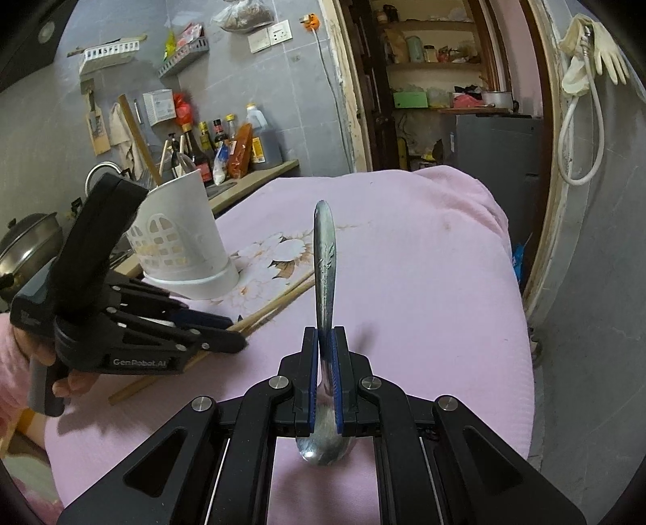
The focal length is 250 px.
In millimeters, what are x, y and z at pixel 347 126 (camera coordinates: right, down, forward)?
(84, -459, 698)

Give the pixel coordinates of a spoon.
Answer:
(325, 259)

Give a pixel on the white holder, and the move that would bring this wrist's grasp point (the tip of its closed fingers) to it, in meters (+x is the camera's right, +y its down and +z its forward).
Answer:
(182, 238), offset (-0.136, -0.067, 0.085)

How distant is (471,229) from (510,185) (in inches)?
37.66

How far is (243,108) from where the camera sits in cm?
77.2

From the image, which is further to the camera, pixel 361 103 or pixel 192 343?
pixel 361 103

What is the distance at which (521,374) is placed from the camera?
109mm

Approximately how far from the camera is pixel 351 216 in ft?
1.11

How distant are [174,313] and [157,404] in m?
0.08

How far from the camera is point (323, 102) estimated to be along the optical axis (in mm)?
672

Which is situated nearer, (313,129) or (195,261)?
(195,261)

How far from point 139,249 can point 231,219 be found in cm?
20.8

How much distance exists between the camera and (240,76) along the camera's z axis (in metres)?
0.69

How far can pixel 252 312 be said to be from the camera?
8.58 inches

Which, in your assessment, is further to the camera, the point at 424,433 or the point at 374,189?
the point at 374,189

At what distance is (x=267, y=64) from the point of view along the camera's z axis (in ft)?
2.06

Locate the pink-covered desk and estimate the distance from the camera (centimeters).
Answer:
(424, 283), 20.3 centimeters

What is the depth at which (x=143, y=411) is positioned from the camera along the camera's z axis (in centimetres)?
13.7

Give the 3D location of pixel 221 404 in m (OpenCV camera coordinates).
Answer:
(-0.033, 0.045, 0.070)

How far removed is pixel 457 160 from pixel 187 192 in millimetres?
1079
